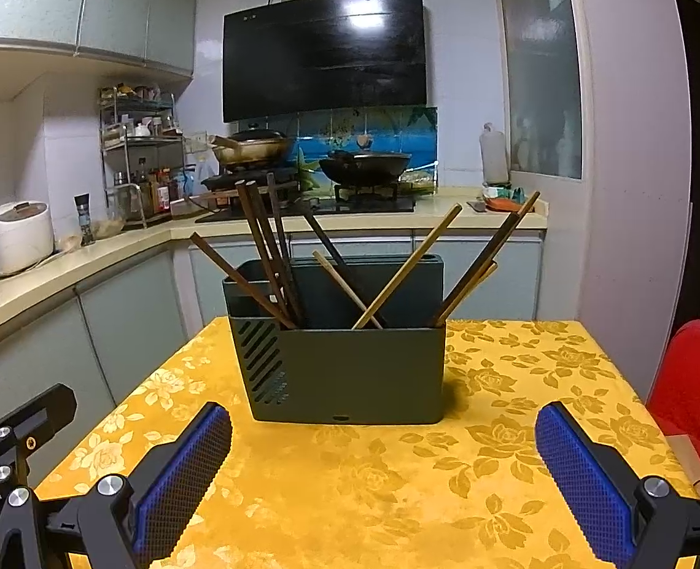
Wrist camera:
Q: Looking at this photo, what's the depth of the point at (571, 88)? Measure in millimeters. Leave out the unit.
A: 696
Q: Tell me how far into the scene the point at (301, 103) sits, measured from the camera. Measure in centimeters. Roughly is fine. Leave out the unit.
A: 137
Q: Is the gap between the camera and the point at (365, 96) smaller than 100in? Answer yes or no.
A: yes
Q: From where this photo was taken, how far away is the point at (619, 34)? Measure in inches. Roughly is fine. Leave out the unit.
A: 21
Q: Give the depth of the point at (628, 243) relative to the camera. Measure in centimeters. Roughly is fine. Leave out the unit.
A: 69
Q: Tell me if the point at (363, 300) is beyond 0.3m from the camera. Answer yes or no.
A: yes
